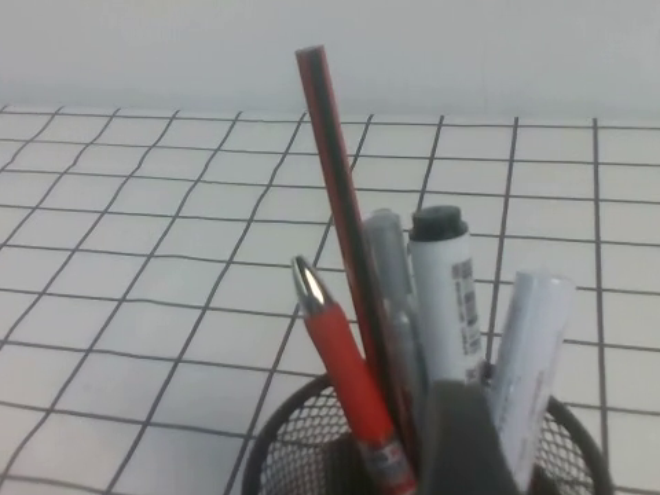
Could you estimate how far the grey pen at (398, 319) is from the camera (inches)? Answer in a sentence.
The grey pen at (398, 319) sits about 9.0 inches away.
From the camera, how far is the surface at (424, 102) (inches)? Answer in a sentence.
It's about 23.1 inches away.
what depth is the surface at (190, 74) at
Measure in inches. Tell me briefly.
Roughly 24.4 inches from the viewpoint.
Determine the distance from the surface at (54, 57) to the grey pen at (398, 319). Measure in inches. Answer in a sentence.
My estimate is 19.8 inches.
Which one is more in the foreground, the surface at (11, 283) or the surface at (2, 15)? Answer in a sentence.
The surface at (11, 283) is nearer the lens.
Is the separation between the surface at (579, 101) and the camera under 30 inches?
yes
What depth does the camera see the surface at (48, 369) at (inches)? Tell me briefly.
Around 16.2 inches.
